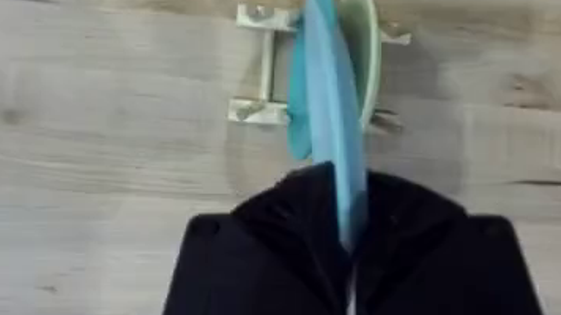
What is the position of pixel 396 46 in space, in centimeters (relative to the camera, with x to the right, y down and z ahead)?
(8.8, -8.4, 42.7)

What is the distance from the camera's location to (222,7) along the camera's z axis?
1.389 ft

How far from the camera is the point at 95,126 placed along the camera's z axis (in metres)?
0.436

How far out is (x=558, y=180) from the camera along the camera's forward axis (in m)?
0.440

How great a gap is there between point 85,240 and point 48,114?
9.6cm

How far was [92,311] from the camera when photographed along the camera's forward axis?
45.5cm

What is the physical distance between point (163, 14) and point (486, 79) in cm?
24.6

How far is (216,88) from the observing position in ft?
1.416

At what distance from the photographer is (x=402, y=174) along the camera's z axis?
0.440m

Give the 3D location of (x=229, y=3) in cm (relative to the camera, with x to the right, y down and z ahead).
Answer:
(-3.6, -11.2, 42.3)

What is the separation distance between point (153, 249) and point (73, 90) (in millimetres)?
130

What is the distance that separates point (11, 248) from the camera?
0.449 metres

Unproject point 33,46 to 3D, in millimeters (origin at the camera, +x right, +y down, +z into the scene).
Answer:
(-173, -79, 428)

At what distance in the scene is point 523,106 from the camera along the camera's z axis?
43.2 cm

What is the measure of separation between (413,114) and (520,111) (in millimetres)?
86

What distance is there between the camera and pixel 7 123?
436 millimetres

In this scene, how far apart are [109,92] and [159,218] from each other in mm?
100

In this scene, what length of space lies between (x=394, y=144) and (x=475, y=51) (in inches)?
3.72
